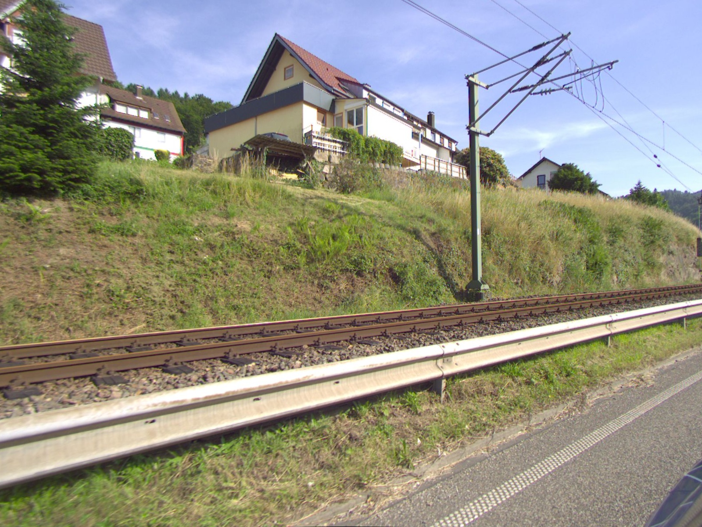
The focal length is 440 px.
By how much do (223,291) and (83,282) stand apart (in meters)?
3.01

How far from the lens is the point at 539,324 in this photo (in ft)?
24.7

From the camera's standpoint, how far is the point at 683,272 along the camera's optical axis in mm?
32478

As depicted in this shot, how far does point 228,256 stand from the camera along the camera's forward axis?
12.4 m

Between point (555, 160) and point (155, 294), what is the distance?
6312cm

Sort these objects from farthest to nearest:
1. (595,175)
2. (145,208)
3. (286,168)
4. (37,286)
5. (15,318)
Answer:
(595,175) > (286,168) > (145,208) > (37,286) > (15,318)

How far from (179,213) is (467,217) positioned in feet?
35.1

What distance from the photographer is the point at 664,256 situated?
95.1 ft

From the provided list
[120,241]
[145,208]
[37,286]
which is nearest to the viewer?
[37,286]

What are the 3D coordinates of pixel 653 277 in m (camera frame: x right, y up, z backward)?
(17.69, -0.80, -25.55)

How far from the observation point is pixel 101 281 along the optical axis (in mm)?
9702

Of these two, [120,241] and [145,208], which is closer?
[120,241]

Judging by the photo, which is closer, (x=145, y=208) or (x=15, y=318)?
(x=15, y=318)

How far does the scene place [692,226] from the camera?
137ft

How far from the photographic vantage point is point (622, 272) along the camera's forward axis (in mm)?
24129

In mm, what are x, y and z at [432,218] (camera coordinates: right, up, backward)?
(3204, 1686, -17010)

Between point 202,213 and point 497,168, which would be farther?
point 497,168

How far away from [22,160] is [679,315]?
595 inches

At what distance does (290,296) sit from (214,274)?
2.08 m

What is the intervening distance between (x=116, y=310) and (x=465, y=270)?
11551 mm

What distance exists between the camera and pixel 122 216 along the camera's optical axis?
38.4ft

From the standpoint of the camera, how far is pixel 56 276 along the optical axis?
943 cm

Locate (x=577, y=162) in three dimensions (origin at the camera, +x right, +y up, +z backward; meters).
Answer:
(25.71, 10.99, -49.48)
